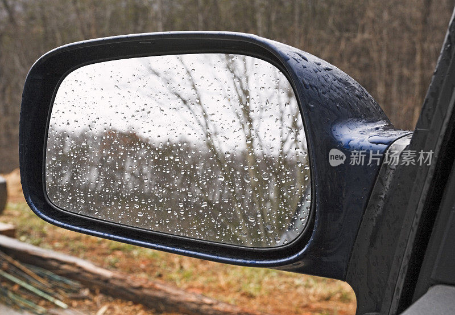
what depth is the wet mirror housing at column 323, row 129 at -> Maybe 37.0 cm.
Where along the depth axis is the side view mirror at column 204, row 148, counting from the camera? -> Roughly 47.6 cm.
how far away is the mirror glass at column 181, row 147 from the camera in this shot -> It's 48.9 cm away.
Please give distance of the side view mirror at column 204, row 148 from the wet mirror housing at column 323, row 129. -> ~12.7 cm
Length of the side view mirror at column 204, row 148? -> Maybe 25.0 cm.
